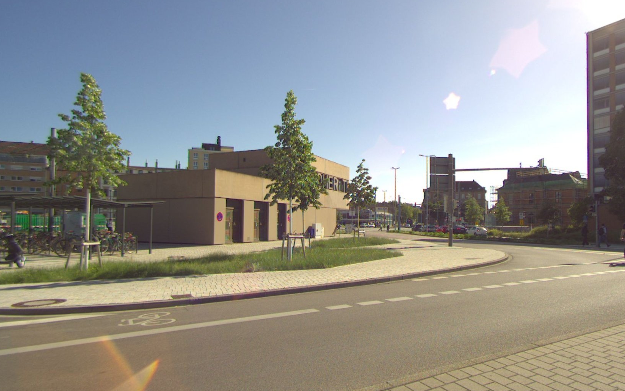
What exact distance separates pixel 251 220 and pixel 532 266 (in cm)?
1893

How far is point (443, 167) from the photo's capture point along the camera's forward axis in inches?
1034

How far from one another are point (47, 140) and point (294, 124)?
24.6 ft

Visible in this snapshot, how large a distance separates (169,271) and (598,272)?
40.5 feet

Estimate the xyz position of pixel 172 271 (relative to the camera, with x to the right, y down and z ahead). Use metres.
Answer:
(-4.09, 2.14, 11.17)

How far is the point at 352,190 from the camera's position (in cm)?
2720

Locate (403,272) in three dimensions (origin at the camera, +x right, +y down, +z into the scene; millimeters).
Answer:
(2474, 2025, 10070)

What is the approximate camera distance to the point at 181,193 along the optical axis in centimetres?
2481

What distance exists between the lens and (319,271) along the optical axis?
10.4 metres

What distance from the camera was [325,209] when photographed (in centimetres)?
3772

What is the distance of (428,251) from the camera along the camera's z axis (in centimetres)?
1816

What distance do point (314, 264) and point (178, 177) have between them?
15784 mm

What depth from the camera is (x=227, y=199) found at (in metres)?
25.1

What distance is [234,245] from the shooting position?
22.0 meters

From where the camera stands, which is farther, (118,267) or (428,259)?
(428,259)

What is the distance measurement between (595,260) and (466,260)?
530 cm

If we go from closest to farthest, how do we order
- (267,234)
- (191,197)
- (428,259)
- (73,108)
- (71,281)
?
(71,281), (73,108), (428,259), (191,197), (267,234)

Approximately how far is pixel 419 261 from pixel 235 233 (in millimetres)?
15819

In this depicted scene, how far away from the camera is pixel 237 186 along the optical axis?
2573 centimetres

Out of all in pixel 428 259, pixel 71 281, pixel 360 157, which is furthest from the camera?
pixel 360 157

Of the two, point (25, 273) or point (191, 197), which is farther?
point (191, 197)

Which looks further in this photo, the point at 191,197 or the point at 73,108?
the point at 191,197

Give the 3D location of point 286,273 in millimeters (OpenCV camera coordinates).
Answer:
(-700, 2066, 10348)
